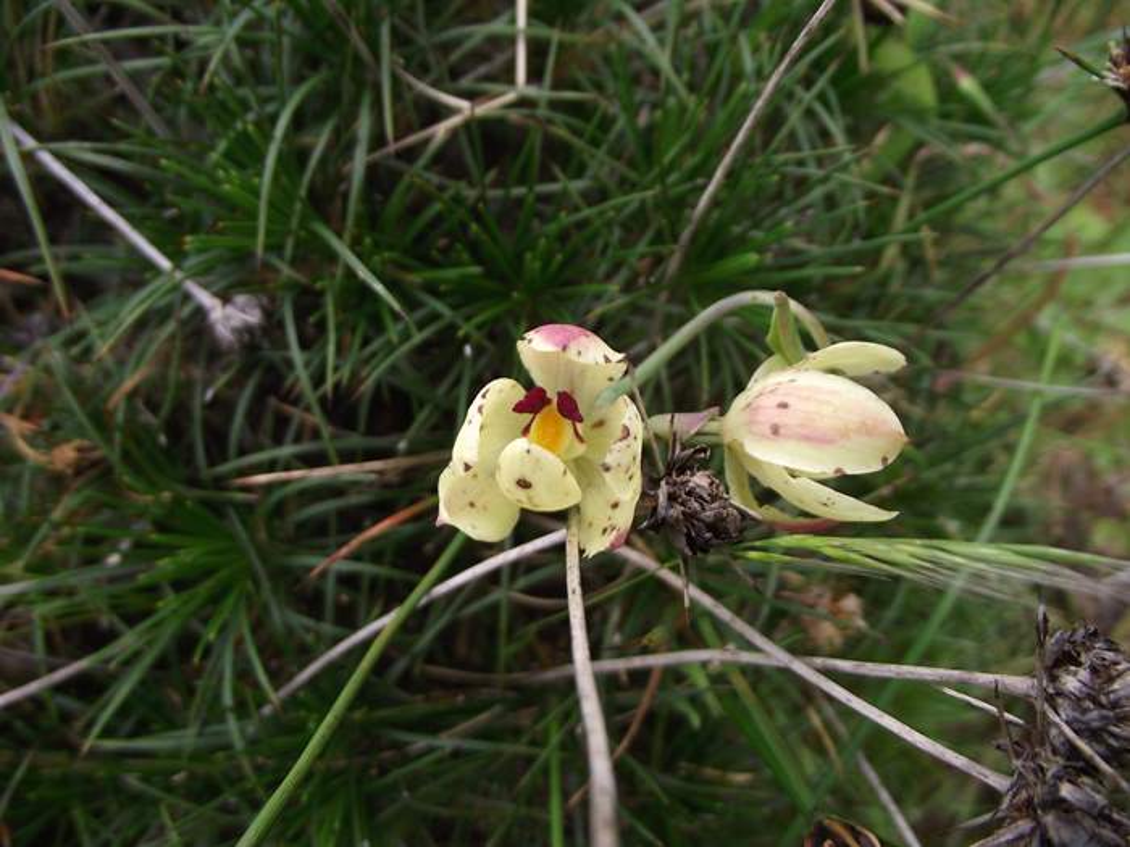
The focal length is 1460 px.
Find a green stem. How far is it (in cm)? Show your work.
Position in the image: (698, 328)
Edge pixels: (596, 400), (795, 300)
Apparent span = sqrt((795 - 596)**2 + (400 - 300)**2) = 223 px
Real span ~ 3.2 cm
Depth = focal length * real span / apparent span = 1460 * 3.2 / 223 = 21.0 cm
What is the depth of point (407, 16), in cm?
27.1
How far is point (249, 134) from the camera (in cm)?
25.5
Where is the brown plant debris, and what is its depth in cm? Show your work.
Position in the image: (693, 504)
Edge pixels: (672, 442), (714, 546)
Apparent span = sqrt((714 - 672)**2 + (546 - 442)**2) = 112 px
Real span ~ 1.5 cm
Depth = focal length * real span / apparent span = 1460 * 1.5 / 112 = 19.6 cm
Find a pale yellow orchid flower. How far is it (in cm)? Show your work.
Position in the image: (549, 444)
Edge pixels: (483, 539), (614, 350)
Apparent span = sqrt((614 - 483)**2 + (539 - 350)**2) = 230 px
Real span ~ 3.2 cm
Depth = focal length * real span / apparent span = 1460 * 3.2 / 230 = 20.3 cm
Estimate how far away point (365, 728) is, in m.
0.25
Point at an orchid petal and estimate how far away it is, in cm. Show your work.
Position in the image: (814, 425)
Edge pixels: (727, 413), (906, 439)
Apparent span = sqrt((906 - 727)**2 + (439 - 413)**2) = 181 px
Real span ~ 2.4 cm
Depth = focal length * real span / apparent span = 1460 * 2.4 / 181 = 19.4 cm
